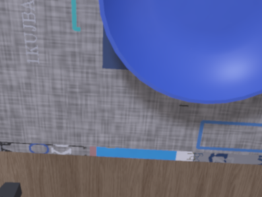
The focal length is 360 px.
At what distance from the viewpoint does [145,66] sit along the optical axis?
0.27 metres

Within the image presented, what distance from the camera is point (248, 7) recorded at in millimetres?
271

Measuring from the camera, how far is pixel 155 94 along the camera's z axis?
0.32 m

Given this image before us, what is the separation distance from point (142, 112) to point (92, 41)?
7.9cm

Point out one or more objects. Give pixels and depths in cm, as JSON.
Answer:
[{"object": "bowl", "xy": [218, 35], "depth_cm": 28.3}]

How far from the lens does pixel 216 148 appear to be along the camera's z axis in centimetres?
34.5

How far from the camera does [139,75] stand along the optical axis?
268mm

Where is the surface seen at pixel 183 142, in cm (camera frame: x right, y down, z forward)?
(5.0, 4.2, 34.2)

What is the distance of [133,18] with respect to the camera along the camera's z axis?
267mm

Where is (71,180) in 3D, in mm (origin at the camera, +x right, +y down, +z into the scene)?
(-244, 336, 1501)

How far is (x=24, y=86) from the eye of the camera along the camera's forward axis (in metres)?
0.32

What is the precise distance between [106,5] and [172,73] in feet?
0.24

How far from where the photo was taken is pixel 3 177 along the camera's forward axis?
150.2cm

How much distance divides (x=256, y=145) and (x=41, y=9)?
0.23 meters
